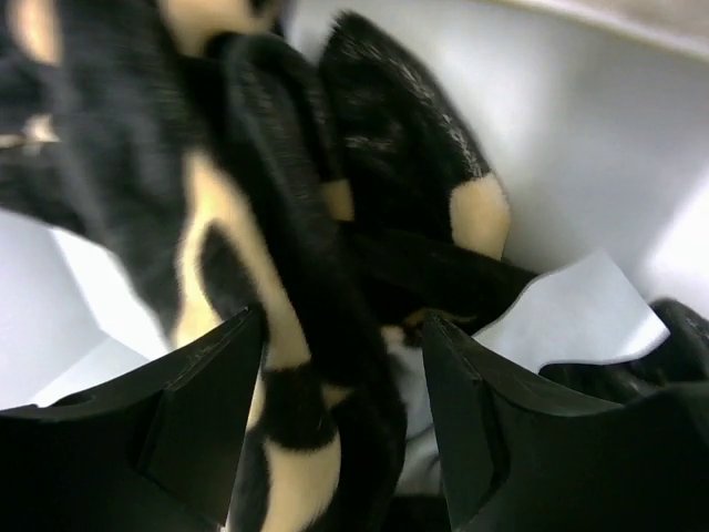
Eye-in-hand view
Which is nearest the camera out of the spot at <511, 478> and the spot at <345, 41>?
The spot at <511, 478>.
camera to the spot at <666, 302> distance pls
(Unit: inches) Don't use digits.
Seven inches.
What's the z-distance of the spot at <656, 371> from the camera (inches)? Don't use digits.
Seven inches.
What's the as-the-crow-flies distance from the spot at <656, 371> to the spot at <511, 478> (inches)? Don't use digits.
Six inches.
i need the depth for the spot at <493, 134>
(Unit: inches) Don't use digits.
Seven inches.
the spot at <113, 58> further than 10 inches from cam
Answer yes or no.
No.
Does the spot at <472, 85> sit beyond the 10 inches mark from the camera? Answer yes or no.
No.
